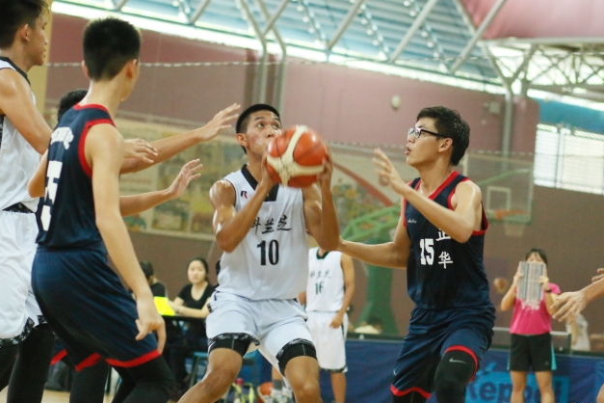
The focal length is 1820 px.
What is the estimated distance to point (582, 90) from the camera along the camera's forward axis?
25438mm

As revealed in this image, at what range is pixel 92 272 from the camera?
6.89 m

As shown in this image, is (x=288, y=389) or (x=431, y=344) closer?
(x=431, y=344)

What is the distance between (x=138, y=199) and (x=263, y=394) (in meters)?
11.8

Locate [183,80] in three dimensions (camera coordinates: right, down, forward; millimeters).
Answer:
(-1424, -1453, 21858)

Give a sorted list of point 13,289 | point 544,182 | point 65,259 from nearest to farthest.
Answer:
point 65,259 → point 13,289 → point 544,182

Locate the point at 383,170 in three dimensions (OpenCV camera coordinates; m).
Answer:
(0.40, -0.15, 8.78)

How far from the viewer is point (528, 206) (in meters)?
20.2

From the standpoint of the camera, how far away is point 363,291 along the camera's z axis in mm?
21517

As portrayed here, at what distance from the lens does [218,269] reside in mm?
9927

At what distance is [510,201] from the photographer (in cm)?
2012

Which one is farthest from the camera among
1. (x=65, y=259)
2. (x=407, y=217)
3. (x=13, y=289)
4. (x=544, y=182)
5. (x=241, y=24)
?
(x=241, y=24)

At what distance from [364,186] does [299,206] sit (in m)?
10.9

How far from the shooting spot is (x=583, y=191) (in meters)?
19.9

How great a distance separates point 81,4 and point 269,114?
20.6 m

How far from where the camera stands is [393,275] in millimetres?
21232

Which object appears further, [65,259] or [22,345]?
[22,345]

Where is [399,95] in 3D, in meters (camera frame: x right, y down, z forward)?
(1.26, -1.36, 23.46)

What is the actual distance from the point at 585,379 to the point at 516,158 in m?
2.89

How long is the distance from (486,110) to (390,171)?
47.1 ft

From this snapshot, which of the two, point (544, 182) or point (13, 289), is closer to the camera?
point (13, 289)

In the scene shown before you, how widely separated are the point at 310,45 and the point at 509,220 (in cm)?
1317

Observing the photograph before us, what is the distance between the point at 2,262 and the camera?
8.26 m
